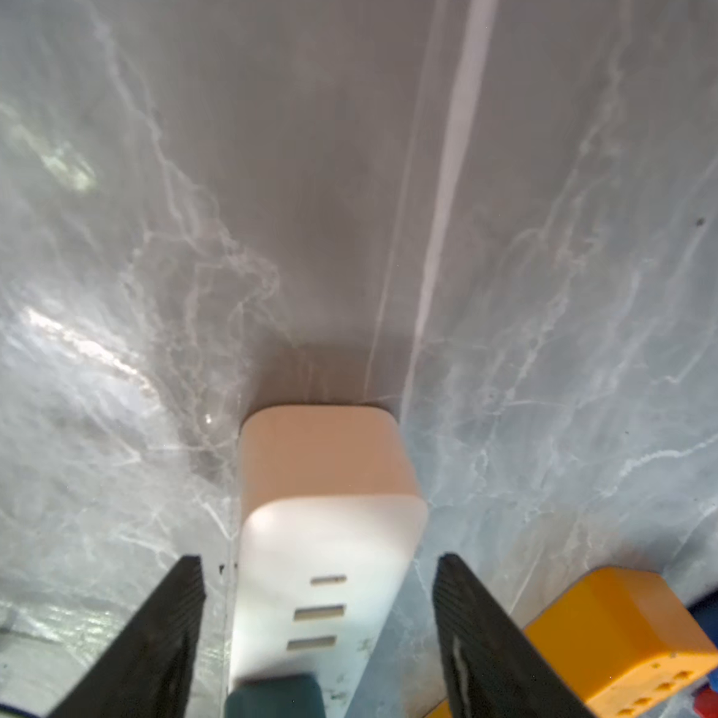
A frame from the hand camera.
The white power strip at (319,537): nearer than 0.04 meters to the end effector's fingertips?
Answer: Yes
